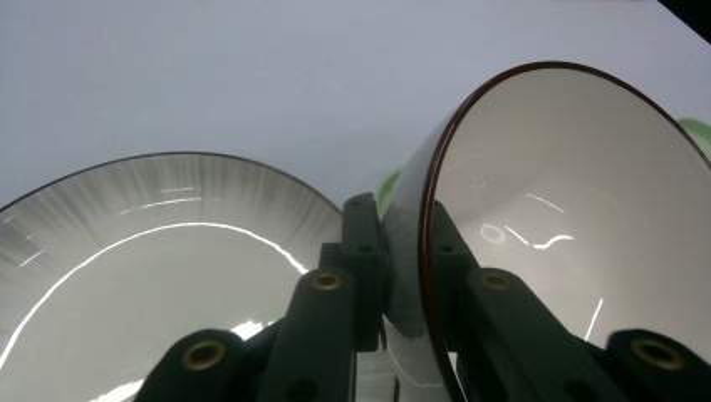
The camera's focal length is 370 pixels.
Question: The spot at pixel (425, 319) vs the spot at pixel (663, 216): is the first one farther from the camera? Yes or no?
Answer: No.

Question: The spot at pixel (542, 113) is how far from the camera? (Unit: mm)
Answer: About 139 mm.

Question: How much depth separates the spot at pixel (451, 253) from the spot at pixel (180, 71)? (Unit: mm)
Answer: About 177 mm.

